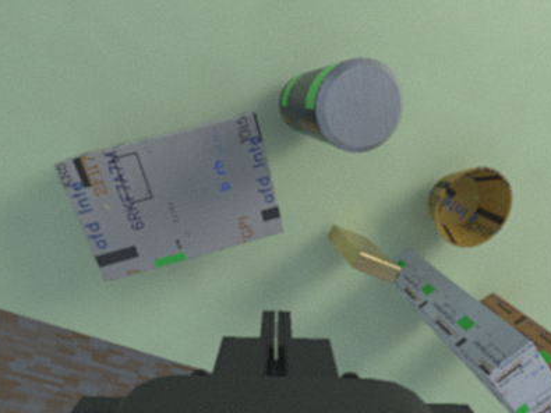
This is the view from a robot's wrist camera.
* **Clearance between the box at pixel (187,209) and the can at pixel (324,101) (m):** 0.03 m
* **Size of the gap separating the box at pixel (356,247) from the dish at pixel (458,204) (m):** 0.06 m
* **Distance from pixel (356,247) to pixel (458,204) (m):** 0.14 m
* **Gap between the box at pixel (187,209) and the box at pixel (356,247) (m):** 0.06 m
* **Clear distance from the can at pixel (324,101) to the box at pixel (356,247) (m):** 0.10 m
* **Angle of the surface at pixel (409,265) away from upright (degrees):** 0°
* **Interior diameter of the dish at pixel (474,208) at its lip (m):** 0.08 m
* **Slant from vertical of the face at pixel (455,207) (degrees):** 90°
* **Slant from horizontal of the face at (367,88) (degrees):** 0°
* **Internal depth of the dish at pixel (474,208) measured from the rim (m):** 0.03 m
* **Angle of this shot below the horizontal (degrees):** 71°
